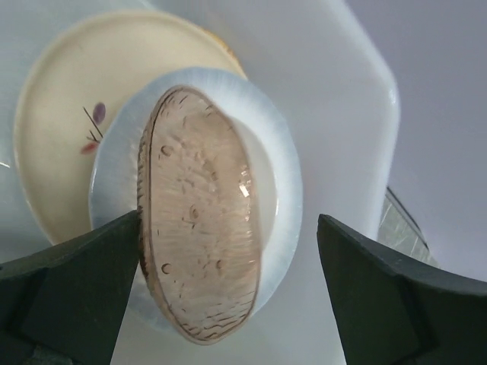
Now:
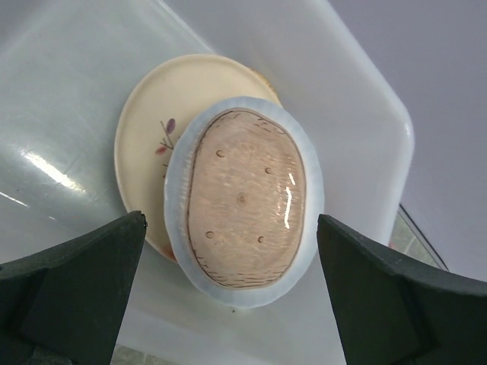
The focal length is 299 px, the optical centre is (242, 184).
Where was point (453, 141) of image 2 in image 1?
[437, 106]
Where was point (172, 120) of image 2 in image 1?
[100, 105]
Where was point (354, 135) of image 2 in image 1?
[332, 106]
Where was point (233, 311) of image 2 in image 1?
hidden
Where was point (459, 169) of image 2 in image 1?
[440, 137]
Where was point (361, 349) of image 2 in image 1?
on the gripper
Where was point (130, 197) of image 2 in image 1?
[48, 218]
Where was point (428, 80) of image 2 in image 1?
[415, 36]
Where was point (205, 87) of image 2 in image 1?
[142, 57]
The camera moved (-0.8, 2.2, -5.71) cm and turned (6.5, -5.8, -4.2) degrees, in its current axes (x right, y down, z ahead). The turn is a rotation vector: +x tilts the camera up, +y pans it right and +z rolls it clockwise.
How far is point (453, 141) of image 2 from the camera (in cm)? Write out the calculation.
In image 1: (437, 106)
Lens distortion: small
Without the rotation = (437, 106) rotated by (-6.5, 5.8, 4.2) degrees = (483, 153)
Shift in x = 483 - 453 = 30 px
Pixels from centre = 483 - 242 = 241 px
Depth = (focal length × move right - pixels from centre × move ahead) / shift = (299 × (-0.8) - 241 × (-5.71)) / 30 = (-239.2 - (-1376.11)) / 30 = 1136.91 / 30 = 37.9 cm
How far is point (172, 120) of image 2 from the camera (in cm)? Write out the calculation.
In image 1: (100, 105)
Lens distortion: small
Without the rotation = (100, 105) rotated by (-6.5, 5.8, 4.2) degrees = (143, 134)
Shift in x = 143 - 172 = -29 px
Pixels from centre = 143 - 242 = -99 px
Depth = (focal length × move right - pixels from centre × move ahead) / shift = (299 × (-0.8) - (-99) × (-5.71)) / (-29) = (-239.2 - 565.29) / (-29) = -804.49 / (-29) = 27.7 cm
